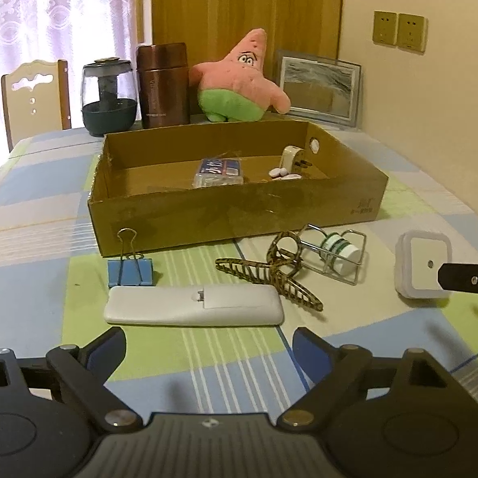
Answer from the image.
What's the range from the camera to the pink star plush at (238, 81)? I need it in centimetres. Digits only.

55.5

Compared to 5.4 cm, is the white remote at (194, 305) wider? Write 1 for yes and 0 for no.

0

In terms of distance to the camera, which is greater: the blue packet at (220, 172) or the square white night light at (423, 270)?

blue packet

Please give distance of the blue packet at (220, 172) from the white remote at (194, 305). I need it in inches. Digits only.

7.1

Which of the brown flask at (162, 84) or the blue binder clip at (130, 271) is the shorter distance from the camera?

blue binder clip

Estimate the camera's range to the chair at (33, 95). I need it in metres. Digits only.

1.016

